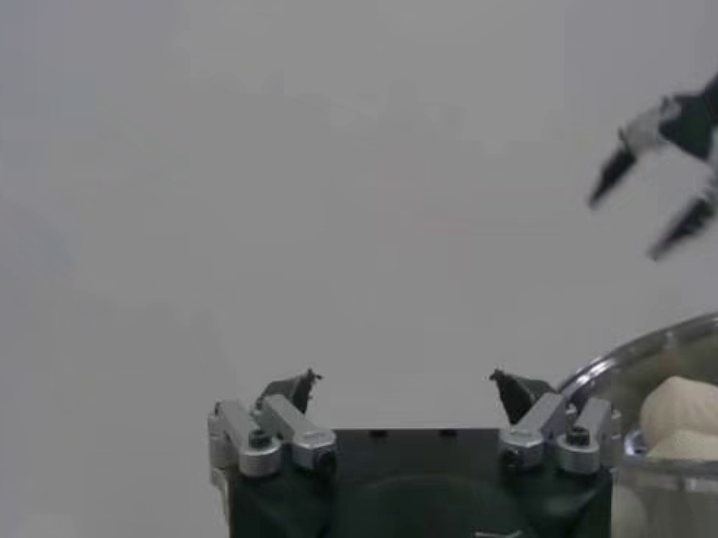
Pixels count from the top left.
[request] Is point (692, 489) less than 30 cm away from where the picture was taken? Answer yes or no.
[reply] Yes
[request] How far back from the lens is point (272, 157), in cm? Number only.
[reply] 65.9
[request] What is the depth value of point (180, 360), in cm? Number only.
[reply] 66.8
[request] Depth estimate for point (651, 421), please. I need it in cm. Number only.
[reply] 37.3
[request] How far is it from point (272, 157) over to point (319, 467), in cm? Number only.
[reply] 55.9
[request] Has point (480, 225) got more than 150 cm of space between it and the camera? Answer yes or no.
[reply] No
